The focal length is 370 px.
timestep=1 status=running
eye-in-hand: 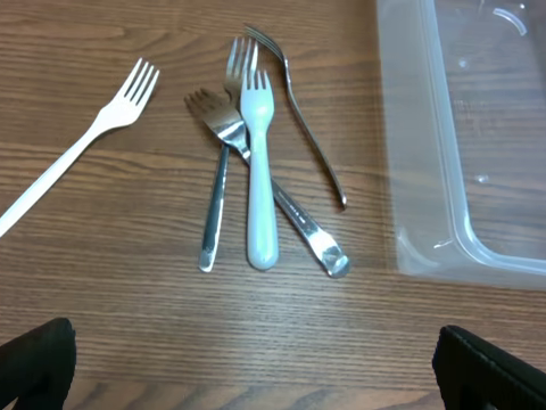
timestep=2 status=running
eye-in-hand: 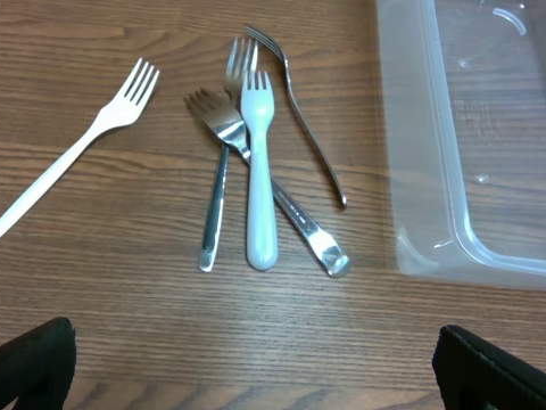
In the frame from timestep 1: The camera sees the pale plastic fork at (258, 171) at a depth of 28 cm.
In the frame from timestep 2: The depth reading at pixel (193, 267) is 26 cm.
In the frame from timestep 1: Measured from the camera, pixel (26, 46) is 30 cm away.
